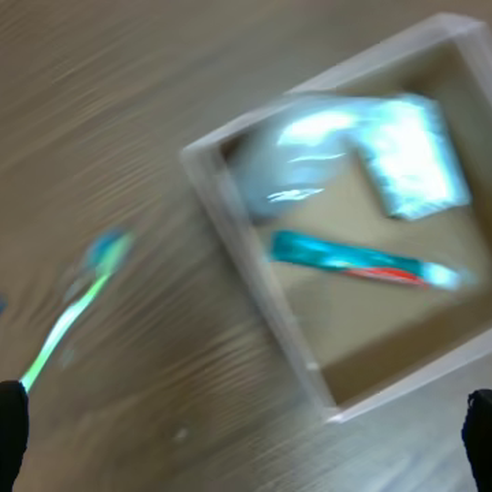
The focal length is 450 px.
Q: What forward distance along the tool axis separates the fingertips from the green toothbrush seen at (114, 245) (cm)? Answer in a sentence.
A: Projected onto the approach axis, the distance from the fingertips to the green toothbrush seen at (114, 245) comes to 25.9cm.
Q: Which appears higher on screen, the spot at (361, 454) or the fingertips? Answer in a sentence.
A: In the image, the fingertips appear higher than the spot at (361, 454).
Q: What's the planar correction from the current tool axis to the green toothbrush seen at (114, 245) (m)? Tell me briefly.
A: Move the gripper 0.113m to the left and 0.088m down.
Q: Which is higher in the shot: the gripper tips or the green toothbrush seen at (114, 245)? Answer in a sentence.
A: The green toothbrush seen at (114, 245) is higher in the shot.
